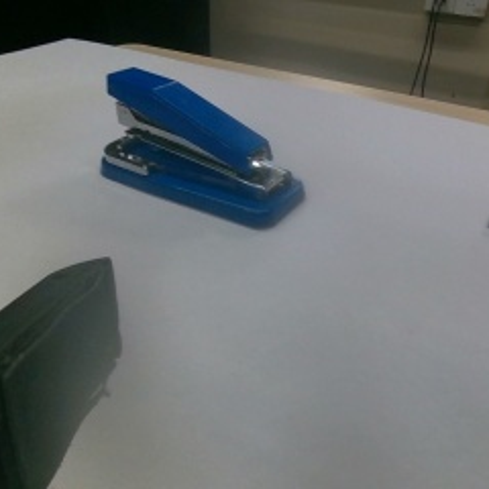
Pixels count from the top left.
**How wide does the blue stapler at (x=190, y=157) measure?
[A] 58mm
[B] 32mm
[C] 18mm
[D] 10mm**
A

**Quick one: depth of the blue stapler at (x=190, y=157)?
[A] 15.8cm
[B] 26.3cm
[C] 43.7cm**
B

